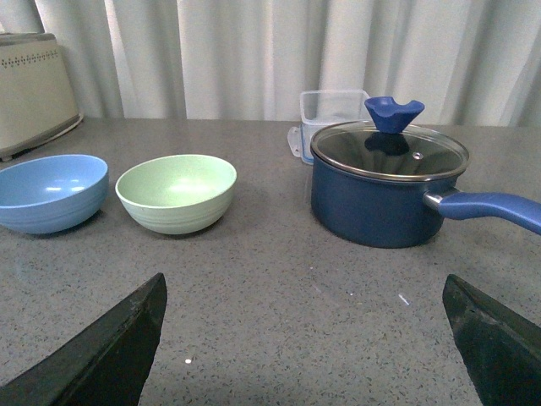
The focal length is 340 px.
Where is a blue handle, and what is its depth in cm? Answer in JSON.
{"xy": [459, 206], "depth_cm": 29.2}
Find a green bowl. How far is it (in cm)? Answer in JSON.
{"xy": [175, 194], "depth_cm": 43.8}
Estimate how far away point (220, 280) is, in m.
0.322
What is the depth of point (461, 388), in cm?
23.0
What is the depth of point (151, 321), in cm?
8.9
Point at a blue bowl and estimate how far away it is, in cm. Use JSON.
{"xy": [51, 207], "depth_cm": 34.3}
